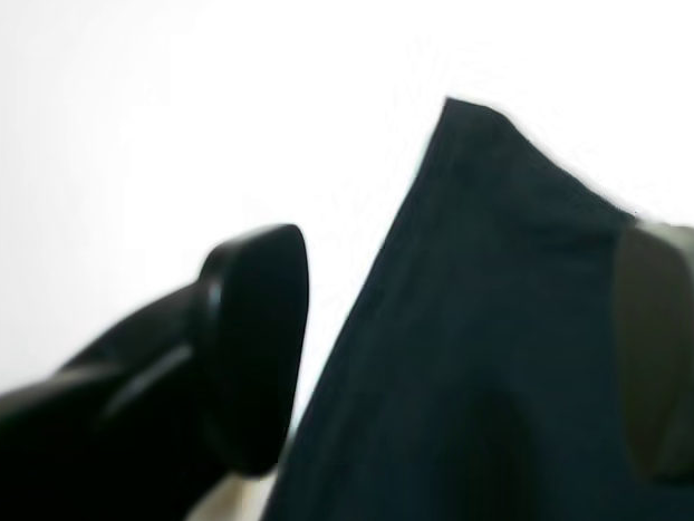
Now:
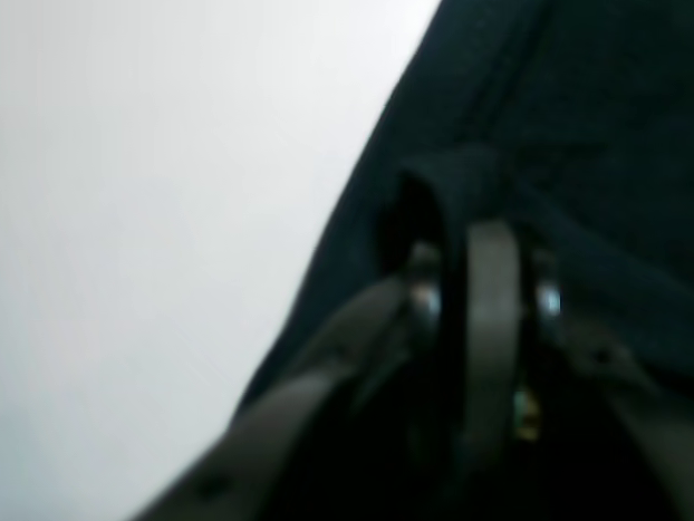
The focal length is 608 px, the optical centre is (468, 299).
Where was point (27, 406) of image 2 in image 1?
out of view
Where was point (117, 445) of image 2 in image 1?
out of view
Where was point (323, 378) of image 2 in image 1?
on the gripper
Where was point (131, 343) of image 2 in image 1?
out of view
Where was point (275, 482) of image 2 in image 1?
on the gripper
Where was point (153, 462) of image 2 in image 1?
out of view
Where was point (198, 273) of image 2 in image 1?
out of view
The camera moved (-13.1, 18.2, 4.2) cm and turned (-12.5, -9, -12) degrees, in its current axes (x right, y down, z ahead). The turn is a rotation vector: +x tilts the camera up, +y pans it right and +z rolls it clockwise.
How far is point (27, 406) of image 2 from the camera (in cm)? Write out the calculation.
In image 1: out of view, so can't triangulate
Depth by eye ≈ 13.9 cm
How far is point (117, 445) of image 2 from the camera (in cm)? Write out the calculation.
In image 1: out of view, so can't triangulate
Depth by eye ≈ 14.1 cm
